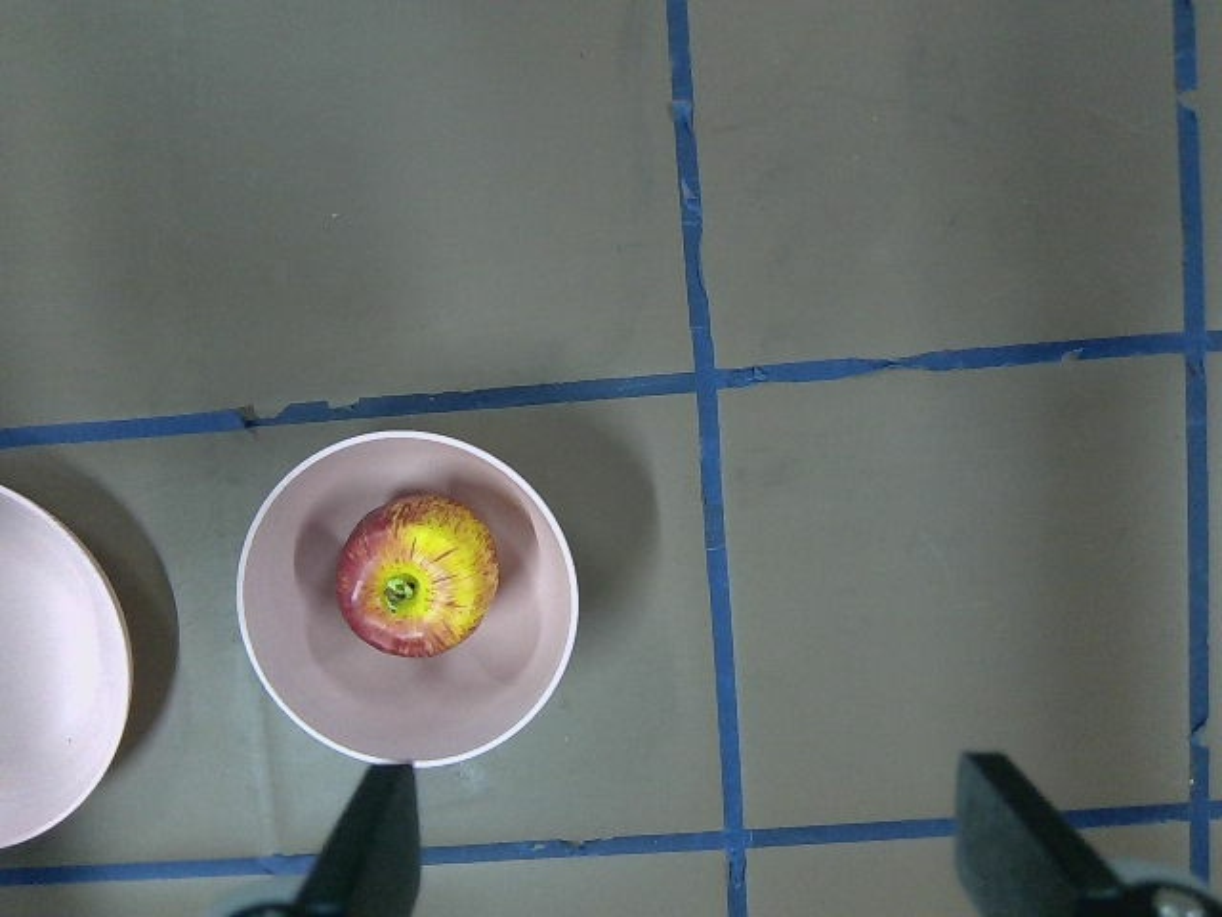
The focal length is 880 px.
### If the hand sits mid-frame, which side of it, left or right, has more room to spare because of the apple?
Right

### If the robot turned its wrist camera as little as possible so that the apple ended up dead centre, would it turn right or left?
Left

